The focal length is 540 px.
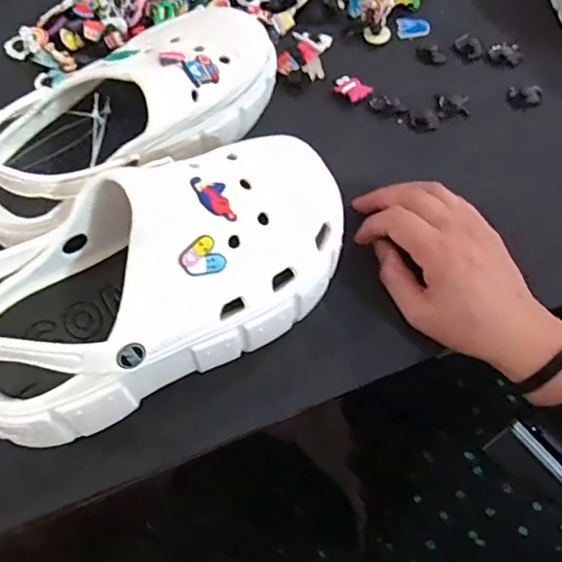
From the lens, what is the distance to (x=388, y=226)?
1.193 ft

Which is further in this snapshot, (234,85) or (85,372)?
(234,85)

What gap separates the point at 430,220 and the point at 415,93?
0.157m

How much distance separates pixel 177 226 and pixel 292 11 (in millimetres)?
301

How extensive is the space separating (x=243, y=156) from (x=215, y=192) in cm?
4.0

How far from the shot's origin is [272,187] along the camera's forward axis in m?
0.330

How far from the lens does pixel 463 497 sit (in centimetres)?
50.5

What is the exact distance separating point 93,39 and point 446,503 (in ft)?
1.728

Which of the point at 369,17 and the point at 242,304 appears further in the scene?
the point at 369,17

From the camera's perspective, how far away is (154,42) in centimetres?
38.7

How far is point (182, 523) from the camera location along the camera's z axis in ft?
1.754

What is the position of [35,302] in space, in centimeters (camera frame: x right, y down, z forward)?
(-14.4, 1.3, 31.2)

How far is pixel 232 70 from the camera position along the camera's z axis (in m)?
0.371

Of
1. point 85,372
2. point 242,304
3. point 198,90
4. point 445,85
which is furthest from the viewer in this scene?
point 445,85

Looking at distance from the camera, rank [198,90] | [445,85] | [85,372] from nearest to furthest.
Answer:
[85,372]
[198,90]
[445,85]

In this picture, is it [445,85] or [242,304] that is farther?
[445,85]

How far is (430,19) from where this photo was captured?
0.502m

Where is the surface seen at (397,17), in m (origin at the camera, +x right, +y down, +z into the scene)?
(0.109, -0.248, 0.498)

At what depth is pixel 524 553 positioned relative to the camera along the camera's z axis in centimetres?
45.3

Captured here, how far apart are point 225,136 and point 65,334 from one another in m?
0.193

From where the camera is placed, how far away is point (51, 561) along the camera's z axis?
0.695m

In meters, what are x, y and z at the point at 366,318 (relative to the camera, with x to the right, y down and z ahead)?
(0.059, 0.026, 0.387)

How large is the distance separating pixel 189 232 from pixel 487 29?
1.220 ft
